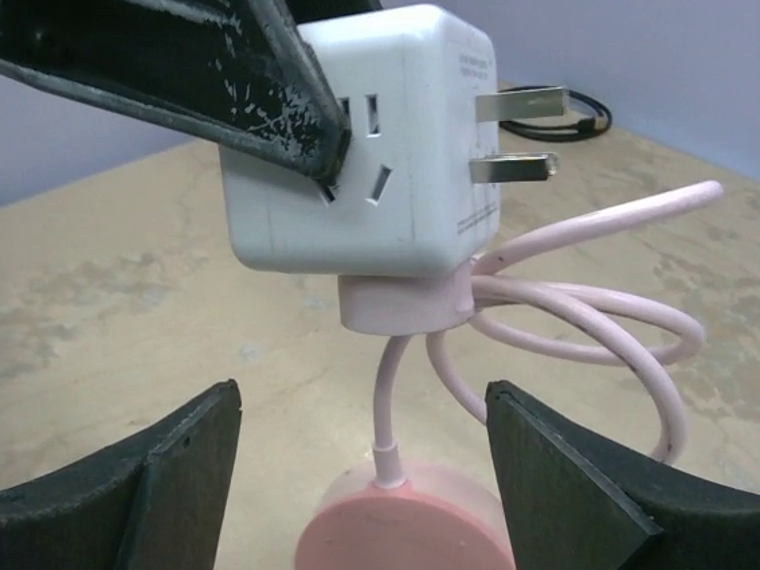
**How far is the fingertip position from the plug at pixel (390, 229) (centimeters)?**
4.4 cm

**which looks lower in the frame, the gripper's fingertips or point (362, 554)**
point (362, 554)

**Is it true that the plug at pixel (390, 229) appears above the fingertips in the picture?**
yes

